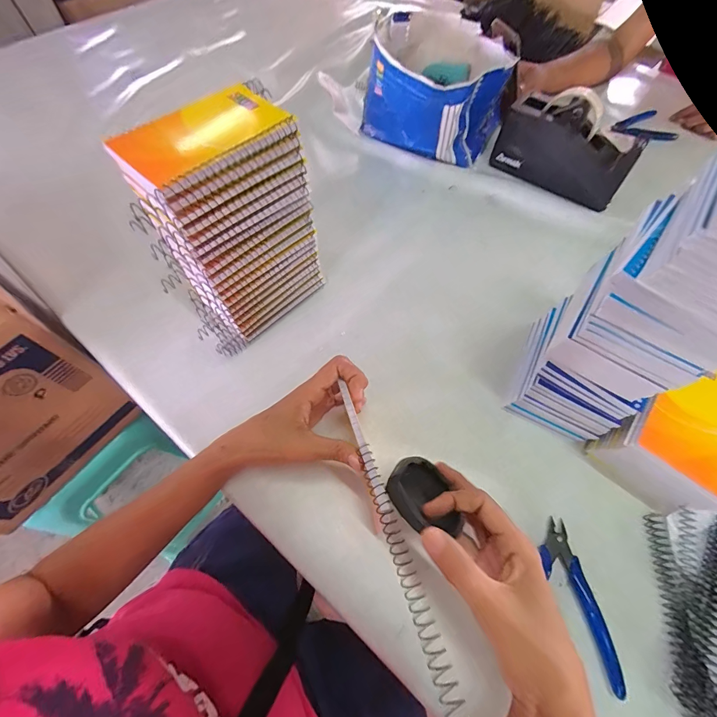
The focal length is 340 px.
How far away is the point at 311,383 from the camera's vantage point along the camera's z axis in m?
0.31

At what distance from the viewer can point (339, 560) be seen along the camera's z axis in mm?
313

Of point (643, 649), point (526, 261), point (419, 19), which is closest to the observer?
point (643, 649)

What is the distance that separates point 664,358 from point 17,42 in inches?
45.14

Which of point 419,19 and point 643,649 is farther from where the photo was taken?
point 419,19

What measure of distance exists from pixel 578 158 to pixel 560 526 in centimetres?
50.6

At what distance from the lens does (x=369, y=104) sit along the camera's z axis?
55.5cm

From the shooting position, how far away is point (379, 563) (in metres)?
0.31

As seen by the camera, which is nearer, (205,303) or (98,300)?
(205,303)

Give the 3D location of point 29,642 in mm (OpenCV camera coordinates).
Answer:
(-200, 173, 209)

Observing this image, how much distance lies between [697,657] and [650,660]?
33 mm

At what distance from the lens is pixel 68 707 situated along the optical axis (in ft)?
0.64

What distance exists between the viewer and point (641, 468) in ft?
1.02

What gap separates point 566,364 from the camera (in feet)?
1.04

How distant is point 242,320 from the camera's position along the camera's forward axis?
0.39 metres

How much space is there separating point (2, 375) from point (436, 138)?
65.2 cm

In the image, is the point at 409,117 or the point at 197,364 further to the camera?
the point at 409,117

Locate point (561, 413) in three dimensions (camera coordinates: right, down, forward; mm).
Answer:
(204, 55, 344)

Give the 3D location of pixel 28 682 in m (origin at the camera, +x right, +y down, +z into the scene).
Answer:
(-0.184, 0.181, 0.192)

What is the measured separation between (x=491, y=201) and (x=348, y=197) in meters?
0.23

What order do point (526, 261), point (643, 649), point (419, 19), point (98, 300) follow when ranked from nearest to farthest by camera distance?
point (643, 649)
point (98, 300)
point (526, 261)
point (419, 19)

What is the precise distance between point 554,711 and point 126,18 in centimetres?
124.9

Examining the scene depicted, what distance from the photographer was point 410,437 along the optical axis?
37.1cm
